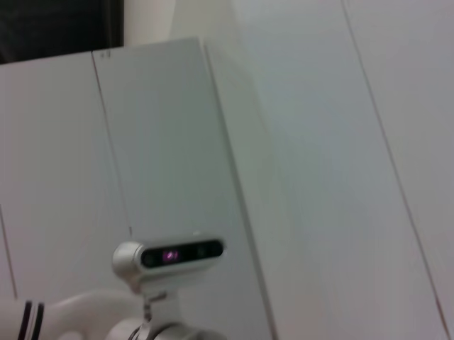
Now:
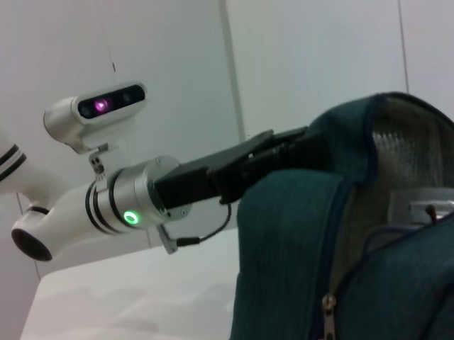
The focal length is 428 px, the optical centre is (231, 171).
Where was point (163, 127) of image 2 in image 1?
[183, 295]
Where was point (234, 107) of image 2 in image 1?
[255, 267]
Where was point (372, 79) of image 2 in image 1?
[389, 253]
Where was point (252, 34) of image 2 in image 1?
[265, 199]
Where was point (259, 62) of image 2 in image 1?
[275, 226]
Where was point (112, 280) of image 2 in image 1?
out of view
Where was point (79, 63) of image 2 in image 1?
[99, 240]
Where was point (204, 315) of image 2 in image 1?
out of view
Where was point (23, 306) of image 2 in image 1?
out of view
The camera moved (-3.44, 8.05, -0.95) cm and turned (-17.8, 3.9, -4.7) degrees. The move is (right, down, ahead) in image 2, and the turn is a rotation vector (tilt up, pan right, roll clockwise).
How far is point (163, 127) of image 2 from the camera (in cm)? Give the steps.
Match in image 1: (183, 295)
Lens distortion: small
With the camera's turn undone = (183, 295) rotated by (17.8, -3.9, 4.7) degrees = (151, 154)
Parallax in y = 154 − 127 = 27 px
Pixels from centre = 154 − 171 = -17 px
Depth = (focal length × move down − pixels from centre × move ahead) / parallax = (428 × 8.05 − (-17) × (-0.95)) / 27 = (3445.4 − 16.15) / 27 = 3429.25 / 27 = 127.0 cm
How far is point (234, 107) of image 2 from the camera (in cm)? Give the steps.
Match in image 1: (255, 267)
Lens distortion: small
With the camera's turn undone = (255, 267) rotated by (17.8, -3.9, 4.7) degrees = (223, 133)
Parallax in y = 133 − 107 = 26 px
Pixels from centre = 133 − 171 = -38 px
Depth = (focal length × move down − pixels from centre × move ahead) / parallax = (428 × 8.05 − (-38) × (-0.95)) / 26 = (3445.4 − 36.1) / 26 = 3409.3 / 26 = 131.1 cm
